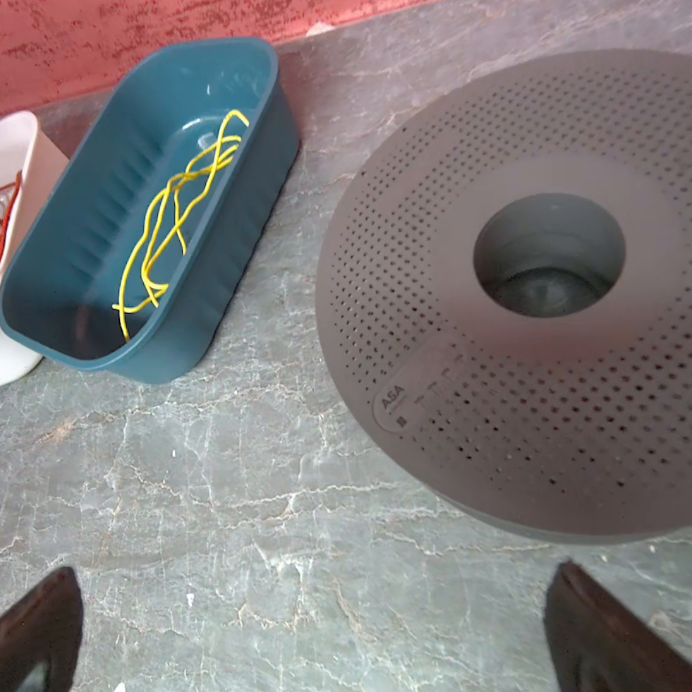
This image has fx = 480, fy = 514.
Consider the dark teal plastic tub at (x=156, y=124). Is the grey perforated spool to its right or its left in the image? right
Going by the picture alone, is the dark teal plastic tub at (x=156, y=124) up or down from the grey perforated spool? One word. up
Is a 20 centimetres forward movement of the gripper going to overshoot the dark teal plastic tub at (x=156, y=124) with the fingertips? no
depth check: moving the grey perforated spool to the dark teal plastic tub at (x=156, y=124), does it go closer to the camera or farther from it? farther
